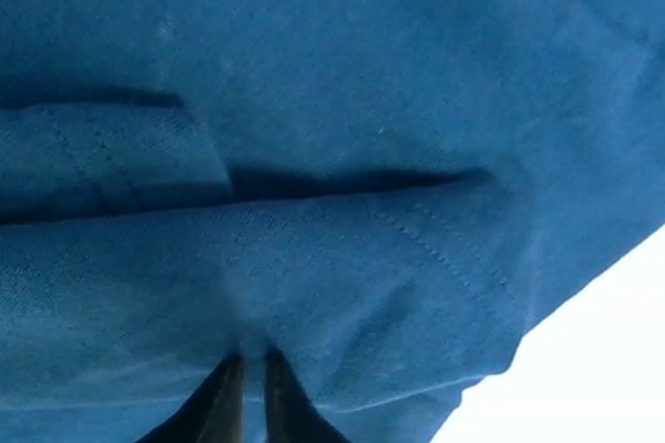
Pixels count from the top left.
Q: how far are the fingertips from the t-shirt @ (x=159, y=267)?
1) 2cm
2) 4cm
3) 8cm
2
